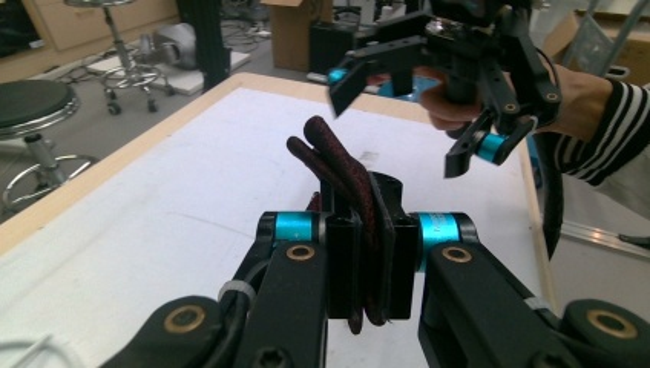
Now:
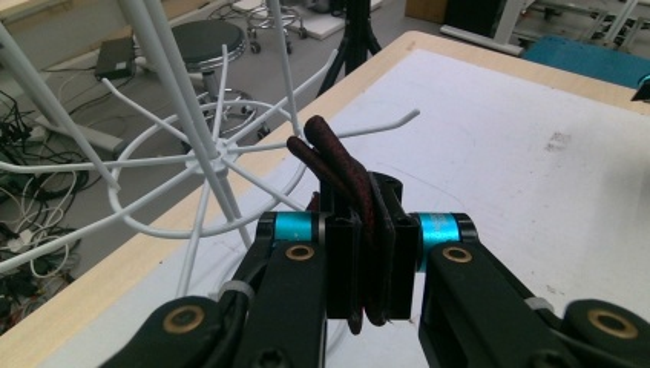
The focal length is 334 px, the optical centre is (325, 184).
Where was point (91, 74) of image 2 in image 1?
out of view
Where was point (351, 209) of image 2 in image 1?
on the gripper
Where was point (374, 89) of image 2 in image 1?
[183, 132]
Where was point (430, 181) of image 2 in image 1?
[229, 224]
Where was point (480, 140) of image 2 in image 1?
[291, 170]
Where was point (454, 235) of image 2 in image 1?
on the gripper
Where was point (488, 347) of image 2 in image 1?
on the gripper
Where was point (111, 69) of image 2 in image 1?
out of view
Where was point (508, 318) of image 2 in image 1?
on the gripper
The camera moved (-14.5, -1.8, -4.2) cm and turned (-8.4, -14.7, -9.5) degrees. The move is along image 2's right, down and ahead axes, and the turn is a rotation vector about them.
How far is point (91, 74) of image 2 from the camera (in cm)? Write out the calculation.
Match in image 1: out of view, so can't triangulate
Estimated depth ≈ 182.9 cm
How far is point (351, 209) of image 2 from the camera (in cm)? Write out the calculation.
Match in image 1: it moves with the camera, so can't triangulate
Estimated depth ≈ 9.3 cm
